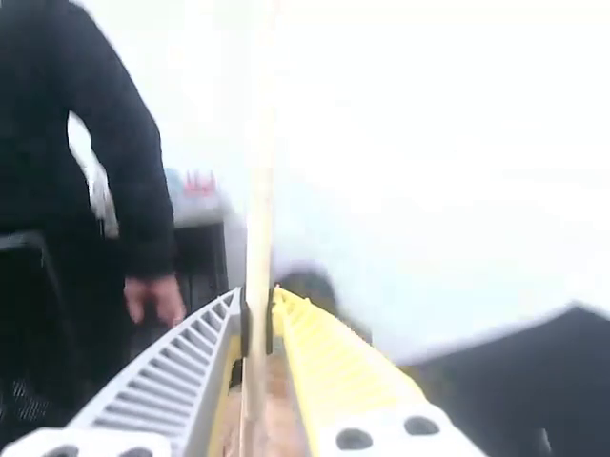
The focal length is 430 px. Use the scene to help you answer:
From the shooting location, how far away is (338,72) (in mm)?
1028

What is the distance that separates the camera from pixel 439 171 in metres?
0.808

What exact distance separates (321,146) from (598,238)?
0.672m

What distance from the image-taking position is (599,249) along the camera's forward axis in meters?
0.596

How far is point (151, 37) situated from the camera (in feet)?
5.181

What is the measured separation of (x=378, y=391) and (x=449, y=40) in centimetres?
79.8

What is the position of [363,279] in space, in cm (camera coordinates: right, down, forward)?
(17.0, 13.8, 106.1)

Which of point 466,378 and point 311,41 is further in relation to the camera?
point 311,41

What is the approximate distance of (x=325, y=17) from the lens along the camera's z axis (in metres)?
1.047

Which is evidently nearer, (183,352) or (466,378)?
(183,352)

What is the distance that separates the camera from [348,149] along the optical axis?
3.390ft

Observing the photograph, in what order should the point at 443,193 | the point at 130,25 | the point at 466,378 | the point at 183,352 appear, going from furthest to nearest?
the point at 130,25
the point at 443,193
the point at 466,378
the point at 183,352

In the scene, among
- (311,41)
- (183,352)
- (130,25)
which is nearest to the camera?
(183,352)

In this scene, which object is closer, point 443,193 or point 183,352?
point 183,352

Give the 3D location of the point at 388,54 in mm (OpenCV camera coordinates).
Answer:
(191, -343, 884)

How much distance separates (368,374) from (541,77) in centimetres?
68.6

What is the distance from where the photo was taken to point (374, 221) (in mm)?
990

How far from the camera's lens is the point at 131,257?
0.677 m

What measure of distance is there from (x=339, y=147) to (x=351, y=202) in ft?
0.456

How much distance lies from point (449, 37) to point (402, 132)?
19.1 centimetres

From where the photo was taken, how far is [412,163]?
865 mm

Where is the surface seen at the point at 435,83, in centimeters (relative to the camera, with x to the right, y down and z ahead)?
(25.7, -25.6, 79.4)

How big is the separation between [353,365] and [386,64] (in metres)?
0.892
